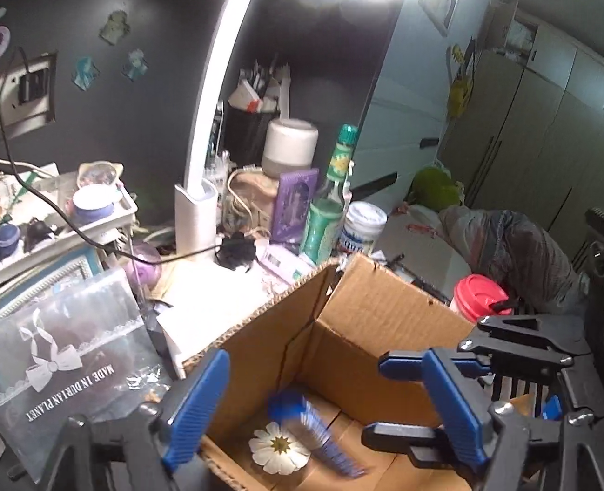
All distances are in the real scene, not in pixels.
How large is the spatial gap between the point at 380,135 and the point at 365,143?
4.32 inches

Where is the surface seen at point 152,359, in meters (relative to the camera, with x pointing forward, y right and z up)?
(0.264, -0.167, -0.119)

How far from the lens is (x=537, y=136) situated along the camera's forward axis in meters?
1.65

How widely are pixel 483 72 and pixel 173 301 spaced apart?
269.1 cm

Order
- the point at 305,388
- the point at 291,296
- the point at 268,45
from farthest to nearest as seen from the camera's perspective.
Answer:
the point at 268,45 > the point at 305,388 > the point at 291,296

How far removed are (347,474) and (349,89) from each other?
0.55m

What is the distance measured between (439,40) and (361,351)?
61.85 inches

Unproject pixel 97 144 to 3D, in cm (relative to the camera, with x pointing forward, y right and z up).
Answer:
(32.1, -30.3, 15.5)

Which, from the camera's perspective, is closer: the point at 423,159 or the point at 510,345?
the point at 510,345

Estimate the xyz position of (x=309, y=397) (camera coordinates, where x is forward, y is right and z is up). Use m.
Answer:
(0.280, 0.006, -0.165)

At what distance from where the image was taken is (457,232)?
3.506 ft

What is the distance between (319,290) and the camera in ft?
0.69

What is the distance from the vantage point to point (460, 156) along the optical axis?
219.3cm

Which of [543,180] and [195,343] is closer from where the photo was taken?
[195,343]

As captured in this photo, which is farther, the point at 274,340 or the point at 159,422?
the point at 274,340

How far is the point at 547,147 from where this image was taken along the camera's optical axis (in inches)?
63.55

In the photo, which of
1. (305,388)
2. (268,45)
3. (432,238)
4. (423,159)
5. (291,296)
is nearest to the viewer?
(291,296)

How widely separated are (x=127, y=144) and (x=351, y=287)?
0.39 meters

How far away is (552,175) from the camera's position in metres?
1.66

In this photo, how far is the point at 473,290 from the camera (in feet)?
0.97

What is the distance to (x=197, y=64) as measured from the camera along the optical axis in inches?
14.93

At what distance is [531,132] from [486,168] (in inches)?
22.25

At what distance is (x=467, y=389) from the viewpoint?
0.07m
